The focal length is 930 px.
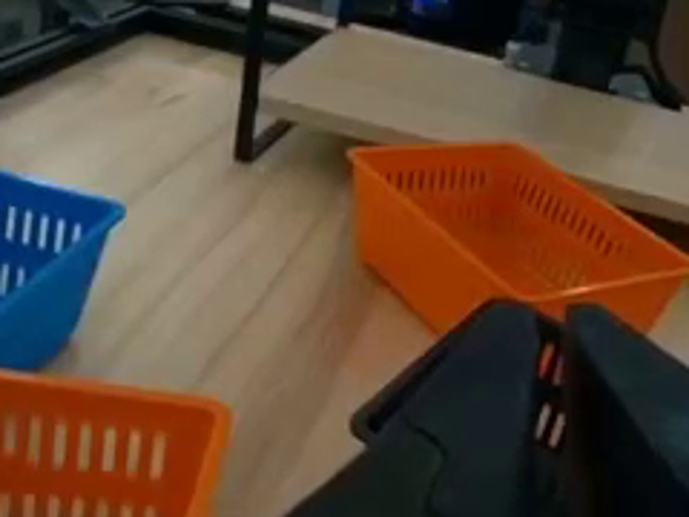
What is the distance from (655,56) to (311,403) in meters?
0.469

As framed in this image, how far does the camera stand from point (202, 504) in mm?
255

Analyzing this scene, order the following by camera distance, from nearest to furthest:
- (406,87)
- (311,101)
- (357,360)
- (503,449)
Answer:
(503,449)
(357,360)
(311,101)
(406,87)

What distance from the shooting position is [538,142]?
1.875 feet

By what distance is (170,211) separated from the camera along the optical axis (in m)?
0.519

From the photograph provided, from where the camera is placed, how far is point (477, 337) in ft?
0.309

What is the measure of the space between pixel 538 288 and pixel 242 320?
6.56 inches

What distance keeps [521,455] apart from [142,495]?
24.4 cm

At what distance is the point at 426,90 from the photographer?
62.9cm

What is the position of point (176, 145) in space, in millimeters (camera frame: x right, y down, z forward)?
(-103, -72, 598)

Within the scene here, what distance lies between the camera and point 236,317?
0.436 m

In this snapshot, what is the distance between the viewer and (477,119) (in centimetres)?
59.3

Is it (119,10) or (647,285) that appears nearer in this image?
(647,285)

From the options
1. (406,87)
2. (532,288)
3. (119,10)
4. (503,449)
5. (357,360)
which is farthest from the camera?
(119,10)

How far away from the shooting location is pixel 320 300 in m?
0.459

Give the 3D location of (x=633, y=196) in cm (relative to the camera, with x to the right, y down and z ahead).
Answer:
(17.0, -3.6, 53.0)

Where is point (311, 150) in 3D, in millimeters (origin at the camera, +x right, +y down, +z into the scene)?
(-20, -72, 624)

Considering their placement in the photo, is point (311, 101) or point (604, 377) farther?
point (311, 101)

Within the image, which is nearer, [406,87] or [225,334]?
[225,334]

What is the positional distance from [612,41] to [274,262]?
362mm

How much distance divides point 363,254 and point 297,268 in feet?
0.118

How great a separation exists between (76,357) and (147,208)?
0.140 m

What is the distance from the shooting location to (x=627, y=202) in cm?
53.3
